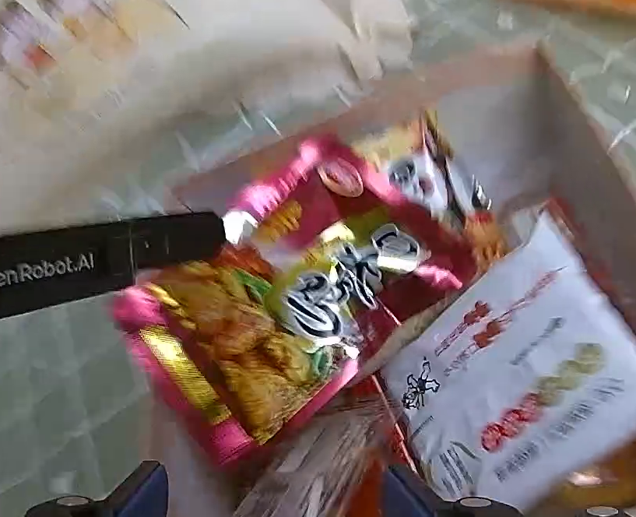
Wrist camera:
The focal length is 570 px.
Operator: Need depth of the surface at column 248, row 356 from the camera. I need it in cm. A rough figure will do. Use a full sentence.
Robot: The camera is separated from the surface at column 248, row 356 by 21 cm.
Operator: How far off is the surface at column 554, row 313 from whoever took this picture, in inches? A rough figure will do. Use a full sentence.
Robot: From the viewpoint of this photo, the surface at column 554, row 313 is 7 in away.
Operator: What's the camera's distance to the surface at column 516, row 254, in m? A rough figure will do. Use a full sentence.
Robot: The surface at column 516, row 254 lies at roughly 0.20 m from the camera.
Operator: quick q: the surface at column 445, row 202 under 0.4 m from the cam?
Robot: yes
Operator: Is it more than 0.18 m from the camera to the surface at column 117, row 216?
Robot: yes
